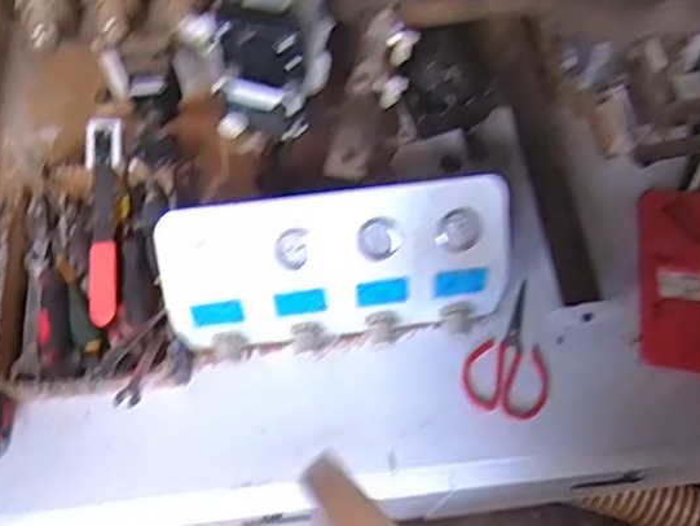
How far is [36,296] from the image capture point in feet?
2.88

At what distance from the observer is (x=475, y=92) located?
1.00 m

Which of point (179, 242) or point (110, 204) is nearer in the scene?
point (179, 242)

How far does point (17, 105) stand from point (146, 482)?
574 mm

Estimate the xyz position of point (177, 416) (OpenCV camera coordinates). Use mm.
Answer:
(-201, 179, 841)

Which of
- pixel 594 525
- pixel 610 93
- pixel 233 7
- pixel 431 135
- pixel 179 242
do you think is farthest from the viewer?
pixel 594 525

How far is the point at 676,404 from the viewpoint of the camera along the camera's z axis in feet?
2.92

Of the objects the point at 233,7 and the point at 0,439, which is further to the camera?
the point at 0,439

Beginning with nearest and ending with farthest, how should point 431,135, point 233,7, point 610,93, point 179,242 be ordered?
point 233,7
point 179,242
point 610,93
point 431,135

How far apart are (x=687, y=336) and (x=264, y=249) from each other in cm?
52.2

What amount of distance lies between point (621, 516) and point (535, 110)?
749 millimetres

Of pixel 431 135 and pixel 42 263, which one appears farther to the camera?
pixel 431 135

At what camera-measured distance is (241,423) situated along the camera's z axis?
838 millimetres

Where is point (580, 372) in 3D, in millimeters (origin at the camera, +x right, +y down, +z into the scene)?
(273, 130, 864)

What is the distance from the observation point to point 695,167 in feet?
2.99

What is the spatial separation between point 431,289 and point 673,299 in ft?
1.05

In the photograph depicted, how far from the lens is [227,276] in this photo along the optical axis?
785 millimetres

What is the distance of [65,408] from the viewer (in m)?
0.84

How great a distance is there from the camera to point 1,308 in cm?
83.4

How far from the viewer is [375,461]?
0.83 m

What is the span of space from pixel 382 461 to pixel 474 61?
1.921 ft

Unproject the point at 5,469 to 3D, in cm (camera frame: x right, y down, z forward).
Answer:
(-39.2, 23.5, 81.8)

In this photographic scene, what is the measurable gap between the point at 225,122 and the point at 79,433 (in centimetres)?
42.1
